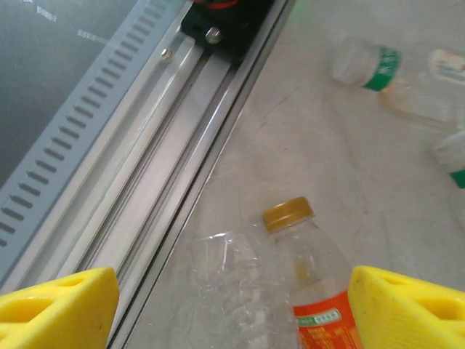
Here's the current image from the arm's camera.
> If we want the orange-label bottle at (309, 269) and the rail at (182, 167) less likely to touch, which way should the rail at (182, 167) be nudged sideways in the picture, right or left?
left
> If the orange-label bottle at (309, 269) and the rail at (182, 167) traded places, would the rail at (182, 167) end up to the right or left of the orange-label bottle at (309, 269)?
right
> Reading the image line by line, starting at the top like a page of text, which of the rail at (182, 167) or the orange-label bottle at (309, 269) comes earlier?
the rail
